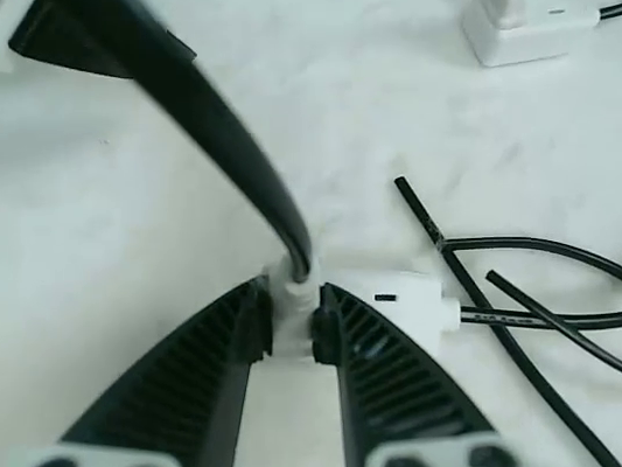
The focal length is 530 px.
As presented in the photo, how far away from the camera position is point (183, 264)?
0.200 metres

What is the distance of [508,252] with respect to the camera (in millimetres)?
208

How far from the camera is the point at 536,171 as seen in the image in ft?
0.743

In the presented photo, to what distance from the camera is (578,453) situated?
17.5cm

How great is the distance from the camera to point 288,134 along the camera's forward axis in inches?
9.20

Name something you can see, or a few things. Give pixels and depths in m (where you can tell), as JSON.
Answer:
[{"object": "white block", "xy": [400, 297], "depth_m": 0.191}, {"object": "small white connector", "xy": [292, 332]}]

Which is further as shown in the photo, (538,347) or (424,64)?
(424,64)

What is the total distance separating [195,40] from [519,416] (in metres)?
0.217

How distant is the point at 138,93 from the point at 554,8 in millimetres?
196

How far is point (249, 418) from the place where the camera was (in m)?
0.176

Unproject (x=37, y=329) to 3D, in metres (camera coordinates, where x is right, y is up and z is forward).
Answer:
(-0.096, -0.034, 0.187)

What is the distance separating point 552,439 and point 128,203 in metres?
0.174

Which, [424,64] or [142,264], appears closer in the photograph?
[142,264]

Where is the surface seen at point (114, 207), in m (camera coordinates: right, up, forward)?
(-0.078, 0.010, 0.210)

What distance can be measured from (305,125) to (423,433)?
0.173 metres

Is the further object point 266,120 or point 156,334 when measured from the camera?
point 266,120

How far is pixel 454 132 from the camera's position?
0.236 m

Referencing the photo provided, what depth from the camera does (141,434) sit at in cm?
8.4
